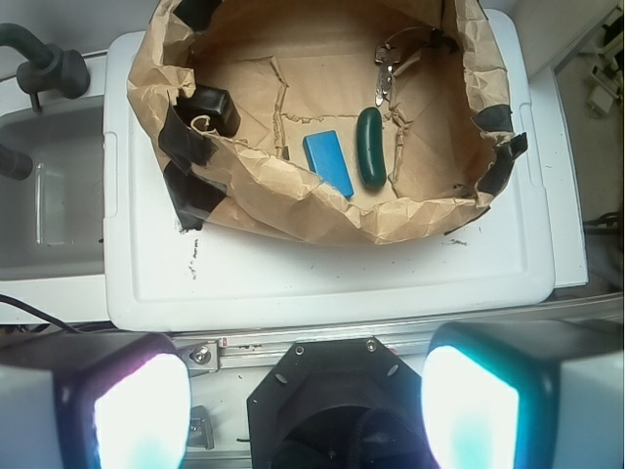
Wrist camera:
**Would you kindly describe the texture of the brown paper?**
The brown paper looks crinkled and creased.

**What's the 3D distance the pickle at pixel (369, 147) to the point at (268, 341)?**
around 196 millimetres

**Camera-to-pickle at pixel (369, 147) range?**
around 284 millimetres

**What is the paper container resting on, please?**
A white plastic lid or board beside a grey sink

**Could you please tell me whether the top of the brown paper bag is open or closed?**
The top of the brown paper bag is open.

